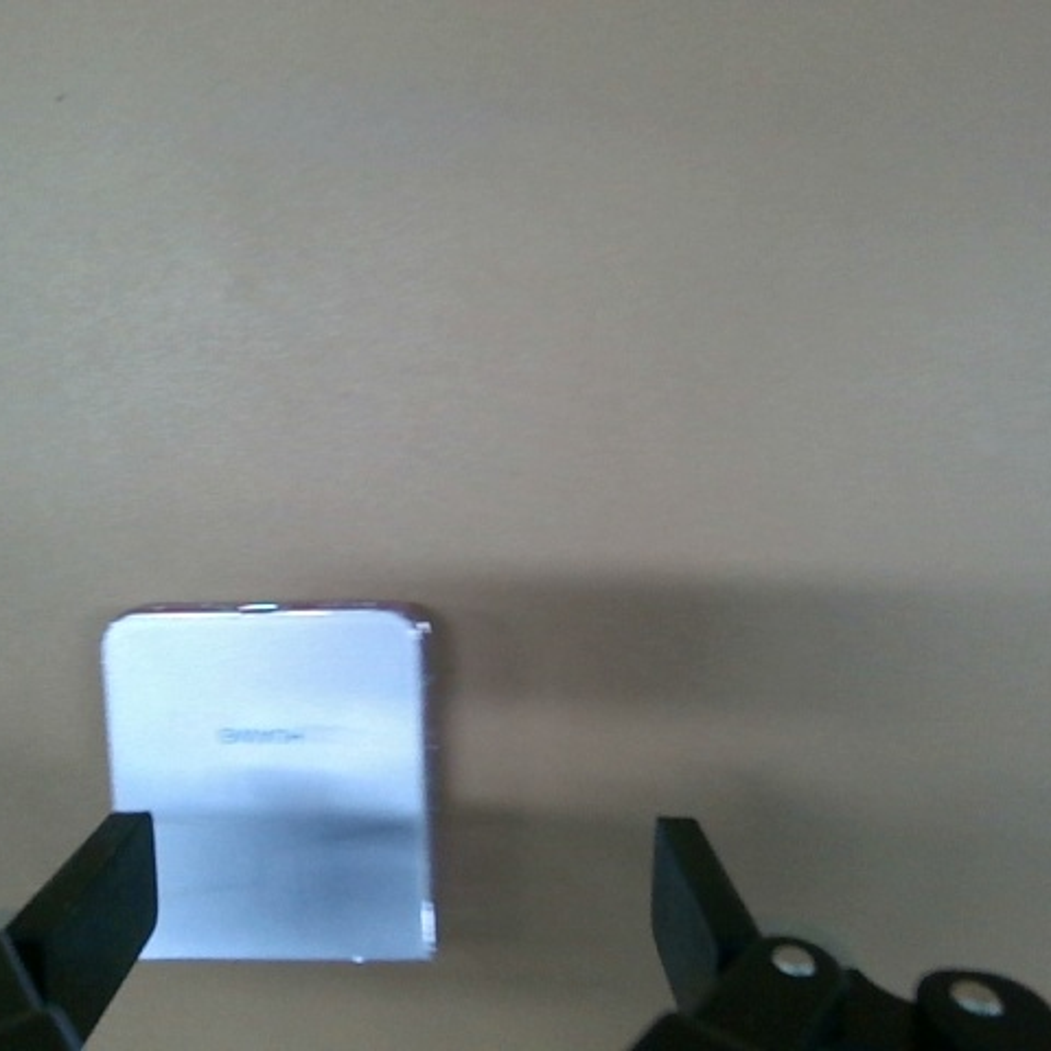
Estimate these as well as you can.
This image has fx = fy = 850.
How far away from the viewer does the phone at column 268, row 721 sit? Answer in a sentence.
The estimated depth of the phone at column 268, row 721 from the camera is 19.9 centimetres.

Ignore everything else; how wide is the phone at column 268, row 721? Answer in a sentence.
Side to side, the width of the phone at column 268, row 721 is about 7.5 centimetres.

